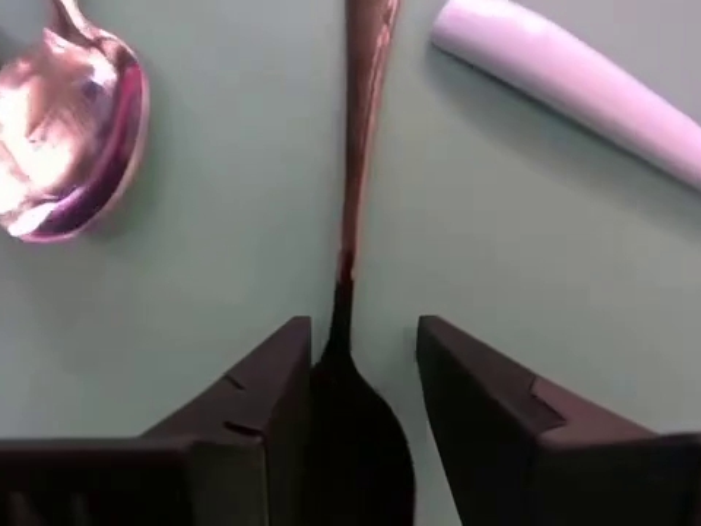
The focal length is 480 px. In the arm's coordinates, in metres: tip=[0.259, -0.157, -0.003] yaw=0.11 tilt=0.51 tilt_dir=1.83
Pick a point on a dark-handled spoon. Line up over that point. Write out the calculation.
Dark-handled spoon: at (361, 133)
Where the gripper would land: (376, 342)
Error right in the picture ≈ -0.002 m
Error up in the picture ≈ 0.051 m
Picture right, in the arm's axes = (cos(yaw), sin(yaw)) = (cos(0.11), sin(0.11)) = (0.994, 0.110)
Picture up, in the arm's axes = (-sin(yaw), cos(yaw)) = (-0.110, 0.994)
Move = error right * picture right + error up * picture up = -0.002 * (0.994, 0.110) + 0.051 * (-0.110, 0.994) = (-0.008, 0.050) m
New position = tip + move = (0.259, -0.157) + (-0.008, 0.050) = (0.251, -0.107) m
Length of the move = sqrt((-0.008)^2 + 0.050^2) = 0.051 m
Lined up before moving (within 0.02 m)? 0.051 >= 0.02, so no
